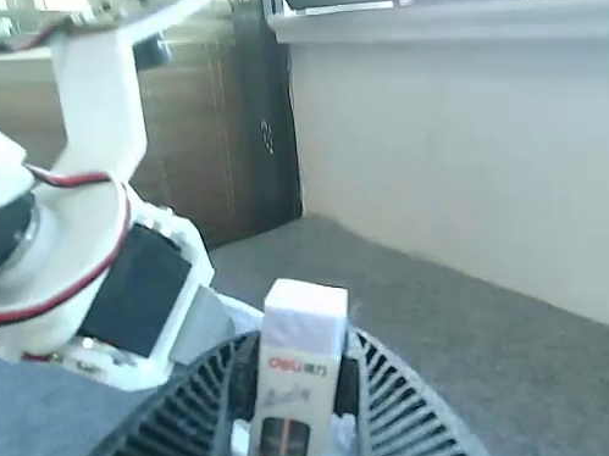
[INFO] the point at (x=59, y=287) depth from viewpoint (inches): 5.4
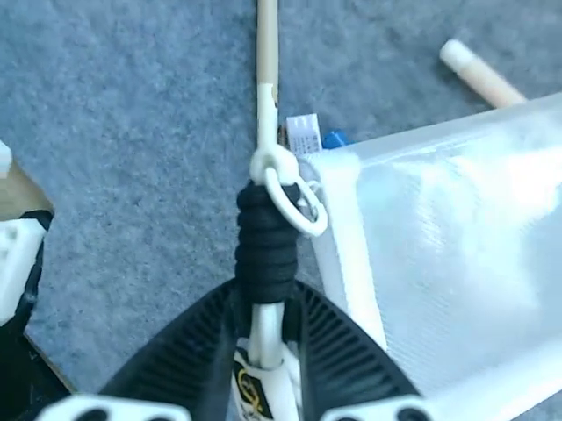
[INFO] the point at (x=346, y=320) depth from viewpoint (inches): 4.1
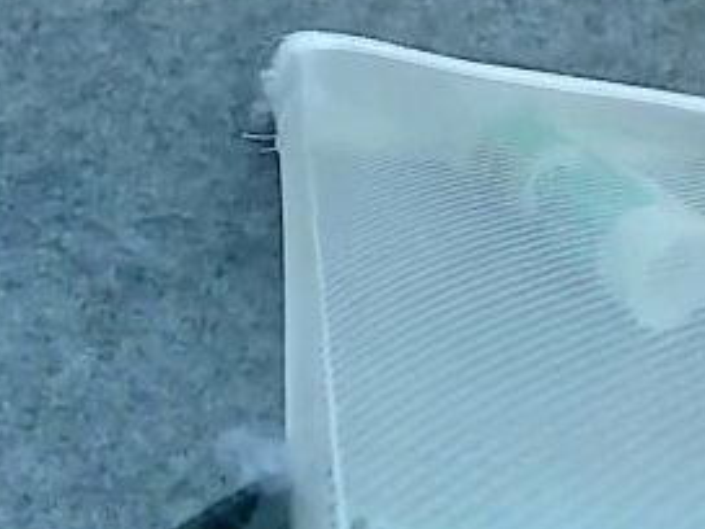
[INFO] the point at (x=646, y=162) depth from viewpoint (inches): 11.0
